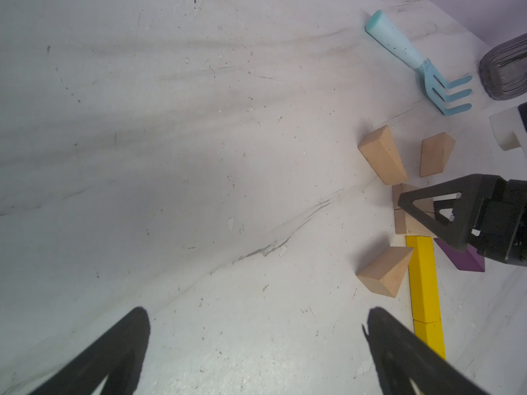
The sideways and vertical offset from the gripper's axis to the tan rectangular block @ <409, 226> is 18.0 cm right and 6.6 cm down.
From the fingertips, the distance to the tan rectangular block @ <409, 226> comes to 25.0 cm.
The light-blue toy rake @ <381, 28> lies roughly 37.7 cm from the fingertips.
